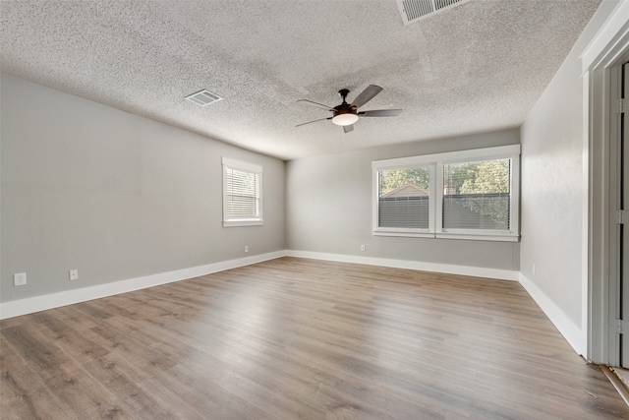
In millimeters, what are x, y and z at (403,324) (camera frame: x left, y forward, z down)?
(-894, 2500, 1146)

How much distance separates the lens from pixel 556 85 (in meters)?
2.52

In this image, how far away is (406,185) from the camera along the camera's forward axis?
199 inches

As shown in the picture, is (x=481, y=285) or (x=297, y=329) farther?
(x=481, y=285)

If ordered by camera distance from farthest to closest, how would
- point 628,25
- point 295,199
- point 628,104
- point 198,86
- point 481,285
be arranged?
point 295,199, point 481,285, point 198,86, point 628,104, point 628,25

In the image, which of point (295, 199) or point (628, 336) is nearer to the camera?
point (628, 336)

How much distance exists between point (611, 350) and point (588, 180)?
1.23m

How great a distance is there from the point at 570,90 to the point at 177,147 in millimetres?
5007

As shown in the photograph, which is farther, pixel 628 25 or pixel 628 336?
pixel 628 336

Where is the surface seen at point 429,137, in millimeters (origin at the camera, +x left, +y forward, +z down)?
(-2147, 4625, -1352)

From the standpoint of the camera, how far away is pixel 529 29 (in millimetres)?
1928

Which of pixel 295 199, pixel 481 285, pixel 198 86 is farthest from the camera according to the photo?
pixel 295 199

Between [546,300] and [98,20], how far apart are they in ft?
16.0

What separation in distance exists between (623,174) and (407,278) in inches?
114

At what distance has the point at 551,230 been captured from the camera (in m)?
2.62

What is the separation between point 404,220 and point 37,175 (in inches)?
217

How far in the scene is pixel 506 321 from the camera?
2561 mm

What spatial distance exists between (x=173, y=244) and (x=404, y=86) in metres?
4.12

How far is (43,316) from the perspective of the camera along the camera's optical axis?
2.69 meters

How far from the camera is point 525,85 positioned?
276cm

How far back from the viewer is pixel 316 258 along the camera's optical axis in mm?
6094

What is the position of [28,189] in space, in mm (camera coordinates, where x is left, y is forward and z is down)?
(3206, 2783, -231)

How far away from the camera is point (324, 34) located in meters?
2.02
